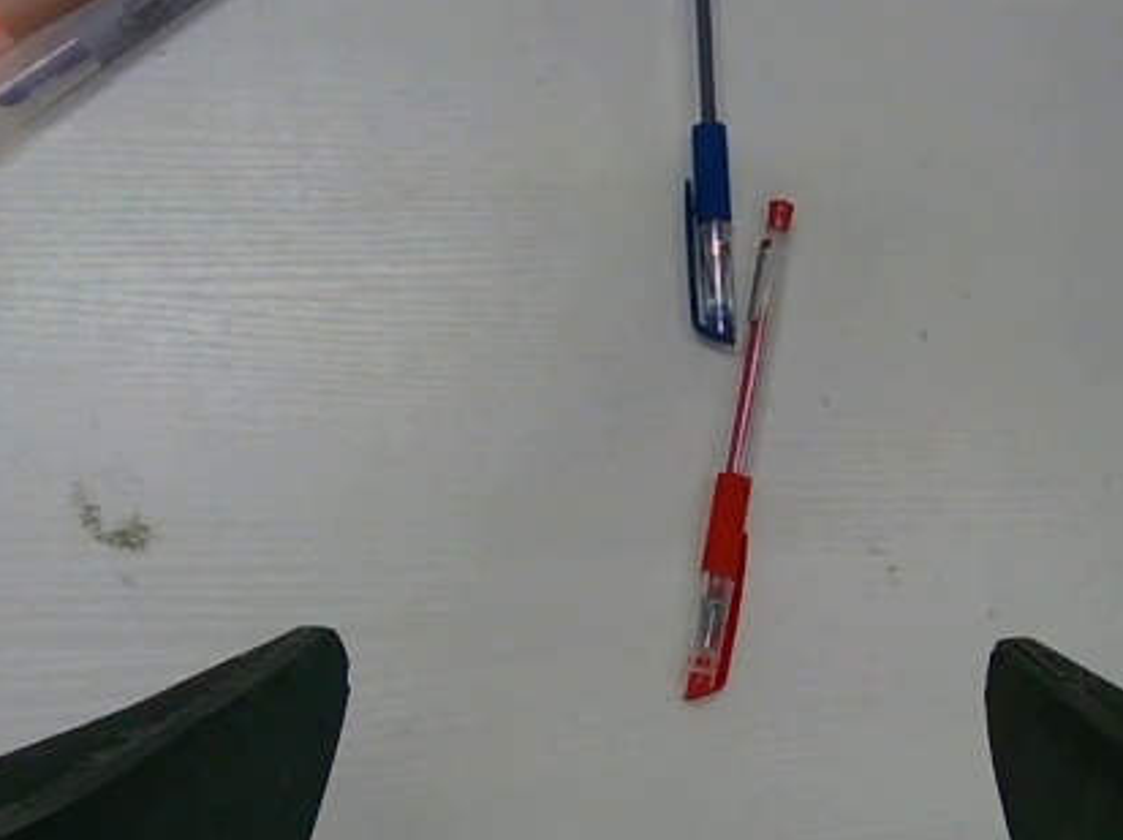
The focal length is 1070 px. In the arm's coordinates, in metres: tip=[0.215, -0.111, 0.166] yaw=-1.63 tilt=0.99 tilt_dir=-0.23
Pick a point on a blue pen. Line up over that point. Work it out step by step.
Blue pen: pixel (713, 188)
Going straight down, the gripper lands at: (541, 639)
Error right in the picture ≈ 0.046 m
Error up in the picture ≈ 0.130 m
Picture right, in the arm's axes = (cos(yaw), sin(yaw)) = (cos(-1.63), sin(-1.63)) = (-0.059, -0.998)
Picture up, in the arm's axes = (-sin(yaw), cos(yaw)) = (0.998, -0.059)
Move = error right × picture right + error up × picture up = 0.046 × (-0.059, -0.998) + 0.130 × (0.998, -0.059) = (0.127, -0.054) m
New position = tip + move = (0.215, -0.111) + (0.127, -0.054) = (0.342, -0.165) m
Distance to move = √(0.127² + (-0.054)²) = 0.138 m
Lined up before moving (within 0.02 m)? 0.138 ≥ 0.02, so no
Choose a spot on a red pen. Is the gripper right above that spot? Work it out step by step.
Red pen: pixel (724, 545)
Going straight down, the gripper lands at: (541, 639)
Error right in the picture ≈ 0.050 m
Error up in the picture ≈ 0.027 m
Picture right, in the arm's axes = (cos(yaw), sin(yaw)) = (cos(-1.63), sin(-1.63)) = (-0.059, -0.998)
Picture up, in the arm's axes = (-sin(yaw), cos(yaw)) = (0.998, -0.059)
Move = error right × picture right + error up × picture up = 0.050 × (-0.059, -0.998) + 0.027 × (0.998, -0.059) = (0.024, -0.051) m
New position = tip + move = (0.215, -0.111) + (0.024, -0.051) = (0.239, -0.162) m
Distance to move = √(0.024² + (-0.051)²) = 0.056 m
Lined up (within 0.02 m)? 0.056 ≥ 0.02, so no
